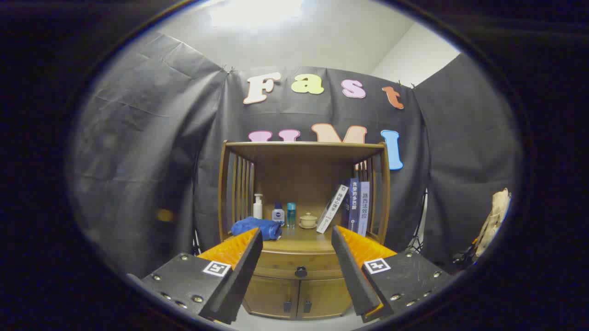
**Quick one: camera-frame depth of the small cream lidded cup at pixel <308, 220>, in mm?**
approximately 643 mm

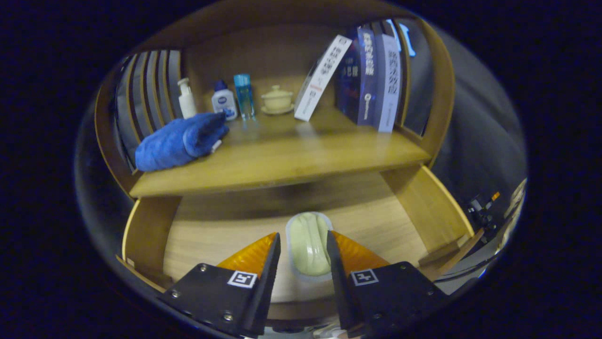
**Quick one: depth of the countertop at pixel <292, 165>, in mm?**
approximately 185 mm

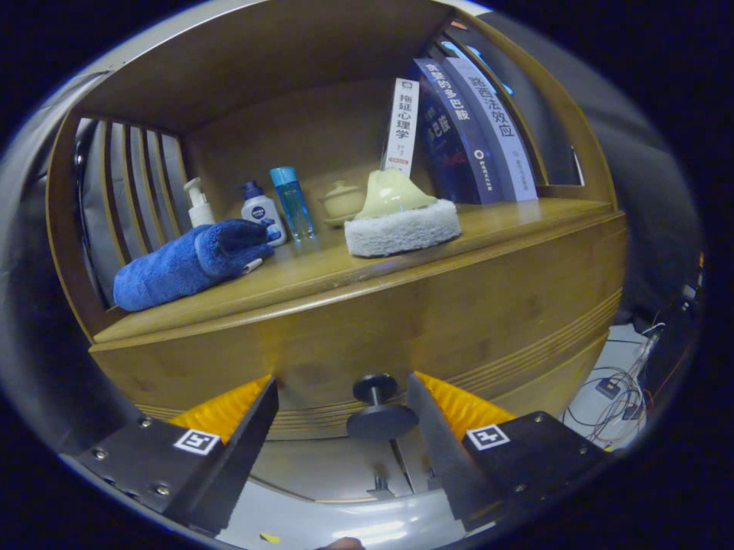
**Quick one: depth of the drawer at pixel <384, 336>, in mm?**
approximately 130 mm

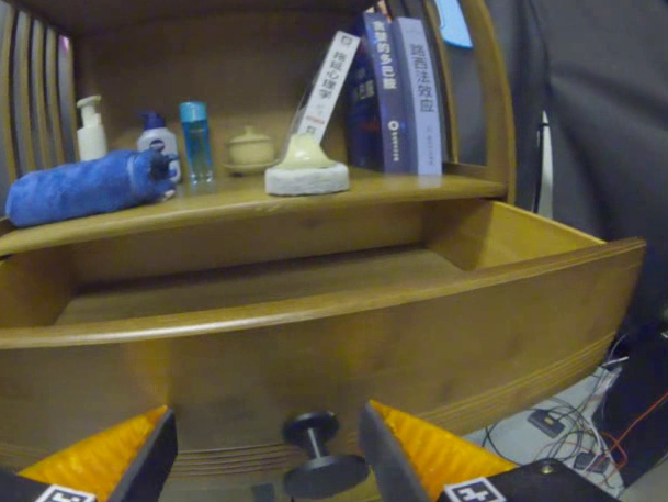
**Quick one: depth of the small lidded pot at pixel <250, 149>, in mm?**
approximately 491 mm

